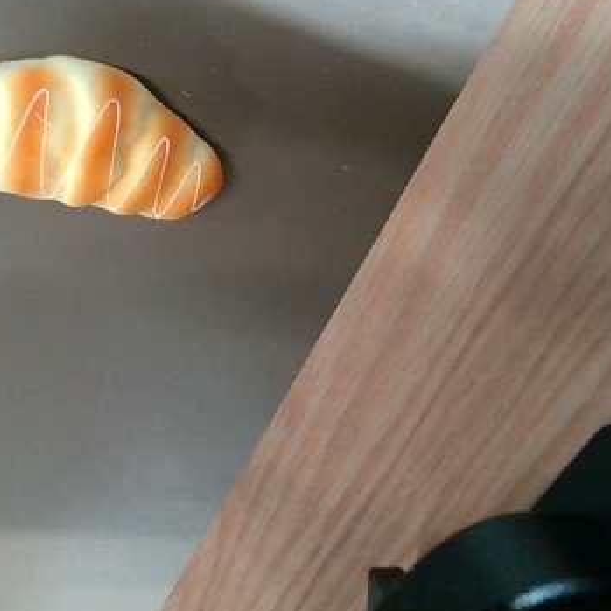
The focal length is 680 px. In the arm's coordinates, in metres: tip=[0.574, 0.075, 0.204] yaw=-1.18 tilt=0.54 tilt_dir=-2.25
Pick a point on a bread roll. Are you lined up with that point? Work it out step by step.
Bread roll: at (69, 130)
Where the gripper would land: (60, 186)
Error right in the picture ≈ 0.005 m
Error up in the picture ≈ 0.040 m
Picture right, in the arm's axes = (cos(yaw), sin(yaw)) = (cos(-1.18), sin(-1.18)) = (0.381, -0.925)
Picture up, in the arm's axes = (-sin(yaw), cos(yaw)) = (0.925, 0.381)
Move = error right × picture right + error up × picture up = 0.005 × (0.381, -0.925) + 0.040 × (0.925, 0.381) = (0.039, 0.011) m
New position = tip + move = (0.574, 0.075) + (0.039, 0.011) = (0.613, 0.086) m
Distance to move = √(0.039² + 0.011²) = 0.041 m
Lined up (within 0.02 m)? 0.041 ≥ 0.02, so no
